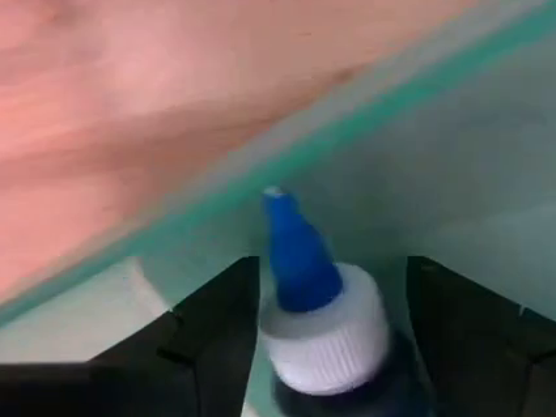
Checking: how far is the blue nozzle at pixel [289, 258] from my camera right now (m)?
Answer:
About 0.096m
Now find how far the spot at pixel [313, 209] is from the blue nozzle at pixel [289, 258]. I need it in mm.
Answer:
About 17mm
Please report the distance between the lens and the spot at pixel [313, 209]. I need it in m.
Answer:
About 0.107m
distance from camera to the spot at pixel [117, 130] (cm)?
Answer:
About 10.0cm
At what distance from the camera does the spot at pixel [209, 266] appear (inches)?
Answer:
About 4.4in
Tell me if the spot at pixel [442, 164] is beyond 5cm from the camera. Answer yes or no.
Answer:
Yes
